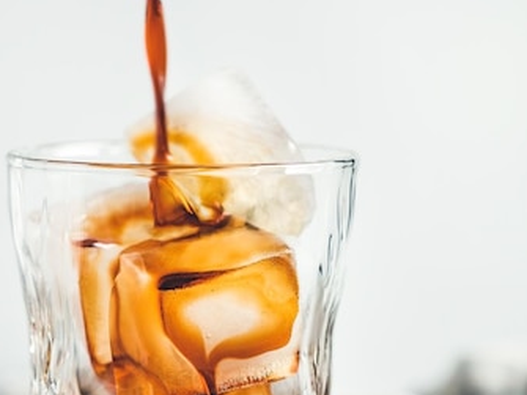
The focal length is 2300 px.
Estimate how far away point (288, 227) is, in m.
0.551
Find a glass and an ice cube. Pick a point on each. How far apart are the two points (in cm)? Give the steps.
Glass: at (178, 361), depth ≈ 54.3 cm
Ice cube: at (232, 140), depth ≈ 55.8 cm
Offset across the image ≈ 5.4 cm
Depth offset = 55.8 - 54.3 = 1.5 cm
Distance = √(offset across the image² + depth offset²) = √(5.4² + 1.5²) = 5.6 cm
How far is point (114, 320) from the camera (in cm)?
54.5
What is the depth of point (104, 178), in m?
0.541
